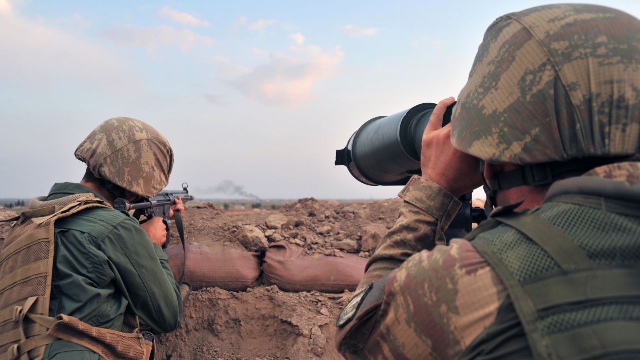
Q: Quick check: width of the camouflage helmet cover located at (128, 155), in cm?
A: 21.6 cm
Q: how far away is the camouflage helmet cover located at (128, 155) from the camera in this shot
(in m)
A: Its depth is about 2.099 m.
